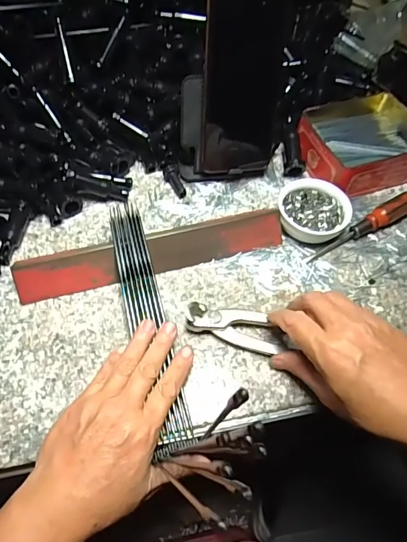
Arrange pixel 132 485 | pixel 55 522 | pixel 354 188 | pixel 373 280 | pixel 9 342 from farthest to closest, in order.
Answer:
1. pixel 354 188
2. pixel 373 280
3. pixel 9 342
4. pixel 132 485
5. pixel 55 522

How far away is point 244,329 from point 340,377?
10.8 centimetres

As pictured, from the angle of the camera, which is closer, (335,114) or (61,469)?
(61,469)

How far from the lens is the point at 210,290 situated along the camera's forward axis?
403 mm

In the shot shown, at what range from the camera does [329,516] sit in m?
0.438

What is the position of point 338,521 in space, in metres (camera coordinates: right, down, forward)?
(0.142, 0.264, 0.436)

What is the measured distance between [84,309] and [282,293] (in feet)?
0.616

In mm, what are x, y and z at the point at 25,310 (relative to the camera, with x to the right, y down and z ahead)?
(-162, 36, 373)

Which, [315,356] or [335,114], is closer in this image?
[315,356]

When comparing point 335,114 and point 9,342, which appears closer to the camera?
point 9,342

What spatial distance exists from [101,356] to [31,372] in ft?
0.195

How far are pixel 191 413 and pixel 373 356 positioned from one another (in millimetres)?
144

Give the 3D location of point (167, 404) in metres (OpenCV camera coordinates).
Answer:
(-0.028, 0.102, 0.315)

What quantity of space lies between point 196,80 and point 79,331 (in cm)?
26.6

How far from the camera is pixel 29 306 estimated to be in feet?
1.231

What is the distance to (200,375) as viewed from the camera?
1.160ft

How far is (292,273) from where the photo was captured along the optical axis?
421 mm

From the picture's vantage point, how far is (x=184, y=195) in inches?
18.27

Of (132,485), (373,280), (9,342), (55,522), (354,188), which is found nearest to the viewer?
(55,522)

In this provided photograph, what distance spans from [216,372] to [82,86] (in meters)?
0.345

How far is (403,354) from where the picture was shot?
300 millimetres

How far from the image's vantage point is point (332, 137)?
1.657 ft

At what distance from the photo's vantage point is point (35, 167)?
42.2cm
